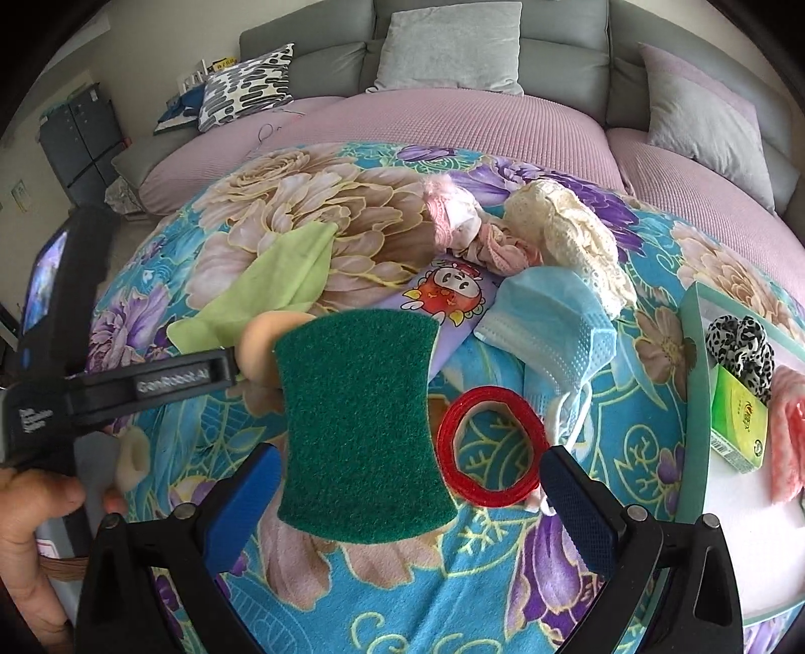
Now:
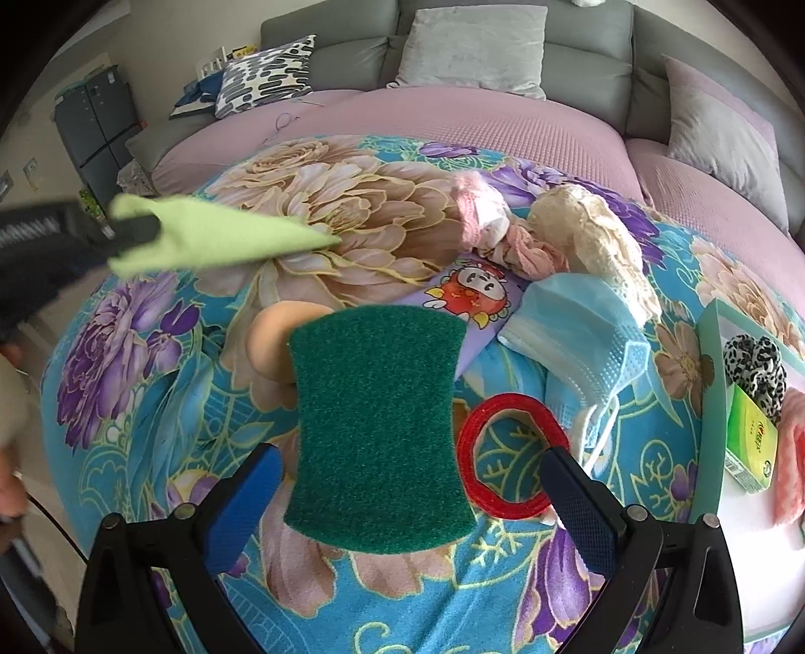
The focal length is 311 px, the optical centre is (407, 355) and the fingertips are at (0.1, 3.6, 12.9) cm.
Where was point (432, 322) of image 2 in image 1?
[405, 323]
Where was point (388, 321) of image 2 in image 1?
[363, 325]
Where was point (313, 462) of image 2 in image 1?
[301, 459]
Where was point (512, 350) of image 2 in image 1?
[489, 345]
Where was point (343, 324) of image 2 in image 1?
[323, 330]
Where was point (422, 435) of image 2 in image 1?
[400, 429]
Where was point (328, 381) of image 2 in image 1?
[311, 383]
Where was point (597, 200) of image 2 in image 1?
[567, 194]
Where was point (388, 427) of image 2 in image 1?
[368, 423]
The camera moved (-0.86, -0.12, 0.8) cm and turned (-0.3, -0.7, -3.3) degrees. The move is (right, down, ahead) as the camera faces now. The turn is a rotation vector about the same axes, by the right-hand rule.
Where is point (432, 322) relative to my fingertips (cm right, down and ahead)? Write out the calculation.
Match in image 1: (405, 323)
Lens distortion: small
With the camera's turn undone = (405, 323) rotated by (0.3, 0.7, 3.3) degrees = (411, 321)
Shift in x = 411 - 432 = -21 px
Pixels from centre = 411 - 407 = 4 px
Depth = (focal length * move right - pixels from centre * move ahead) / shift = (311 * (-0.86) - 4 * 0.8) / (-21) = (-267.46 - 3.2) / (-21) = -270.66 / (-21) = 12.9 cm
Right of the camera = (x - centre x) * depth / focal length = (432 - 407) * 12.9 / 311 = 1.0 cm
Down from the camera = (y - centre y) * depth / focal length = (322 - 355) * 12.9 / 311 = -1.4 cm
Offset = (right, down, depth) - fingertips = (1.0, -1.4, 12.9) - (0.1, 3.6, 12.9) = (0.9, -5.0, 0.0) cm
Between the fingers? no
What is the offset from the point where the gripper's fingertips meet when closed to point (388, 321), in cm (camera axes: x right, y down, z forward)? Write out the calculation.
Match in image 1: (363, 325)
Lens distortion: small
With the camera's turn undone = (363, 325) rotated by (0.3, 0.7, 3.3) degrees = (369, 321)
Shift in x = 369 - 388 = -19 px
Pixels from centre = 369 - 407 = -38 px
Depth = (focal length * move right - pixels from centre * move ahead) / shift = (311 * (-0.86) - (-38) * 0.8) / (-19) = (-267.46 - (-30.4)) / (-19) = -237.06 / (-19) = 12.5 cm
Right of the camera = (x - centre x) * depth / focal length = (388 - 407) * 12.5 / 311 = -0.8 cm
Down from the camera = (y - centre y) * depth / focal length = (321 - 355) * 12.5 / 311 = -1.4 cm
Offset = (right, down, depth) - fingertips = (-0.8, -1.4, 12.5) - (0.1, 3.6, 12.9) = (-0.9, -5.0, -0.4) cm
Between the fingers? no
